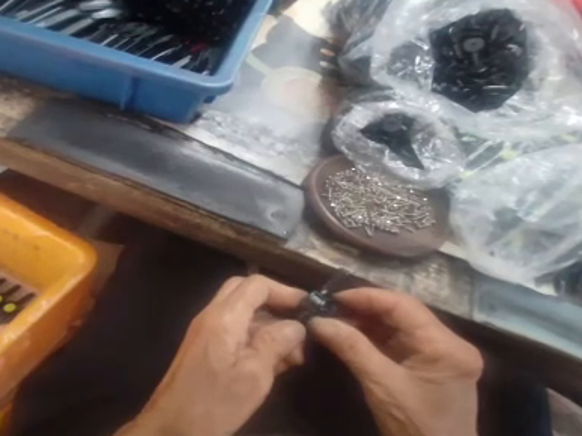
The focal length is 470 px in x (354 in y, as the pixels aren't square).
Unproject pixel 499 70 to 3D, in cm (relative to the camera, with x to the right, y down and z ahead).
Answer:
(20.8, -20.1, 49.7)

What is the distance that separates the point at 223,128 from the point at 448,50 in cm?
28.0

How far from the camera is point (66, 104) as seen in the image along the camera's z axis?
1.115 ft

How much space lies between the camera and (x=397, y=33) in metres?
0.398

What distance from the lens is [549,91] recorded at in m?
0.471

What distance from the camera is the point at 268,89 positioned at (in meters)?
0.442

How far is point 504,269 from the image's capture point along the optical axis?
0.389m

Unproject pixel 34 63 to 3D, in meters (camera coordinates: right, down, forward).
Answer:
(-0.188, -0.150, 0.307)

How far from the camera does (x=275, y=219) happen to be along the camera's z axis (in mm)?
338

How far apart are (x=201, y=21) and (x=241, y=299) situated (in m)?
0.344

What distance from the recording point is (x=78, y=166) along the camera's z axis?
1.009 ft

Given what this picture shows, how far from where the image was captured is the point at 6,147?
12.16 inches

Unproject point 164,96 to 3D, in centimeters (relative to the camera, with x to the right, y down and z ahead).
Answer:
(-9.3, -11.9, 32.8)

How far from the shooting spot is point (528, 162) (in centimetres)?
38.5
